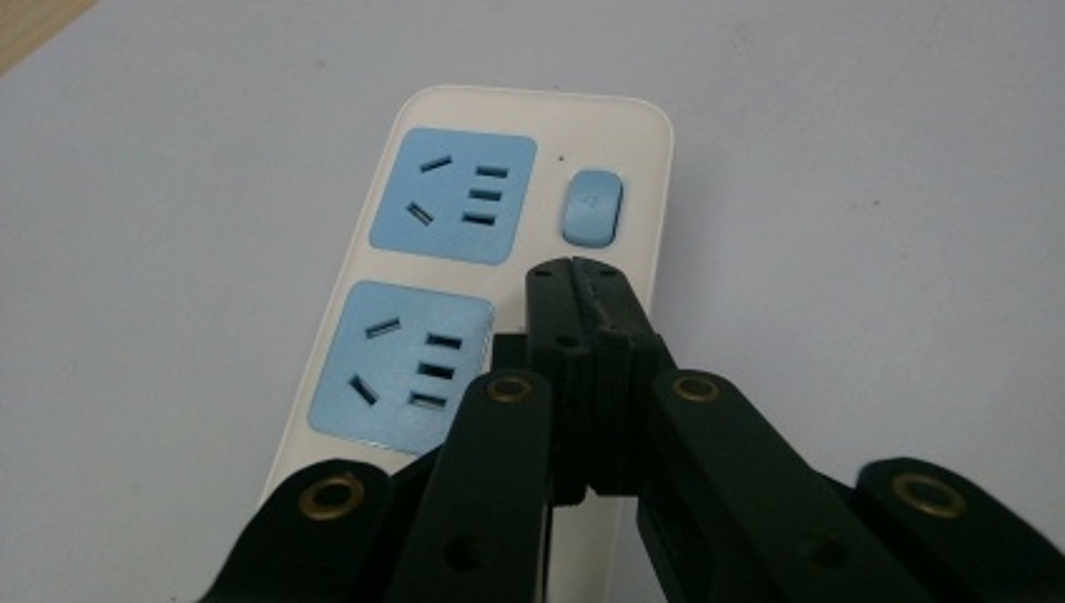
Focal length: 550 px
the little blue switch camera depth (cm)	12.2
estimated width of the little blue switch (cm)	1.2
